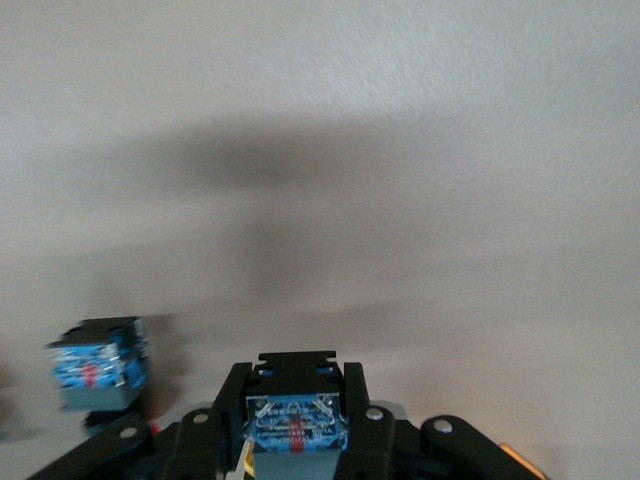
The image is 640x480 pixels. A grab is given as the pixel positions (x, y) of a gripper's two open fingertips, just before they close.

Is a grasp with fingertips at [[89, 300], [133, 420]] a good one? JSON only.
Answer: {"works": false, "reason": "blocked"}

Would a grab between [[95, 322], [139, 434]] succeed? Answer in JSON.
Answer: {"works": false, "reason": "blocked"}

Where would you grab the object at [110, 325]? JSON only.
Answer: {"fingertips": [[50, 378], [178, 350]]}

